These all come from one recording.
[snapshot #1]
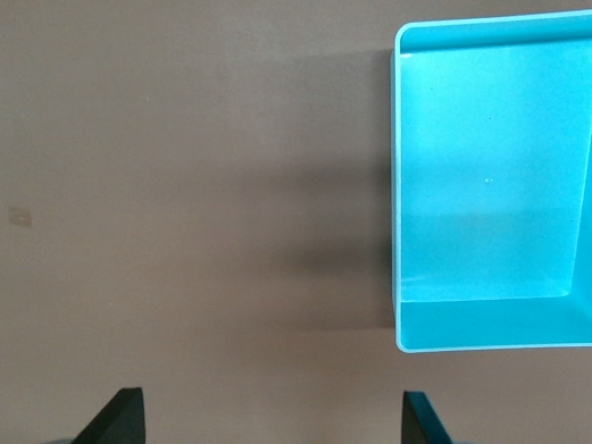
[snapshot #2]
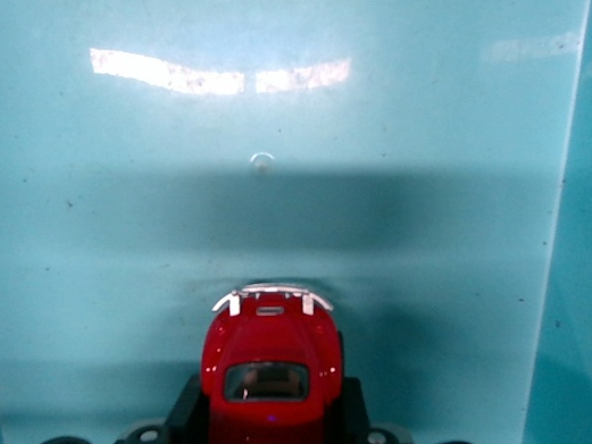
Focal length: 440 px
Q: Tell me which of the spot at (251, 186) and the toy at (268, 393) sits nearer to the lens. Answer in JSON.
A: {"result": "toy at (268, 393)"}
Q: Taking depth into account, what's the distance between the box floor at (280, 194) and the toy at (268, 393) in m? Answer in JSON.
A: {"result_m": 0.068}
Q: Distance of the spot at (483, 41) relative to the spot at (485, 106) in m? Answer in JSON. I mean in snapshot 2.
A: {"result_m": 0.021}
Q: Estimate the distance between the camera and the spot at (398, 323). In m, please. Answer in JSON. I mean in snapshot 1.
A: {"result_m": 0.472}
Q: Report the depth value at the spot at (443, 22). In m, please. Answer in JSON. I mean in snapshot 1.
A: {"result_m": 0.382}
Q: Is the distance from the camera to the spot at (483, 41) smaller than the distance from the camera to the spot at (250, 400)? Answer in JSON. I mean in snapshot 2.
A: {"result": false}
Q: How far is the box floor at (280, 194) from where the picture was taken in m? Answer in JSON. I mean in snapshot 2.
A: {"result_m": 0.158}
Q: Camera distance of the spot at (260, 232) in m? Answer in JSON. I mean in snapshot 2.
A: {"result_m": 0.160}
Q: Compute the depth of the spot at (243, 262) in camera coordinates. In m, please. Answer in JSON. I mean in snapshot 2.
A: {"result_m": 0.163}
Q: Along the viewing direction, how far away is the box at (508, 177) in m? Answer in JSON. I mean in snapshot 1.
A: {"result_m": 0.503}
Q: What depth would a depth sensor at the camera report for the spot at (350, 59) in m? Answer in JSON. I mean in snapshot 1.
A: {"result_m": 0.481}
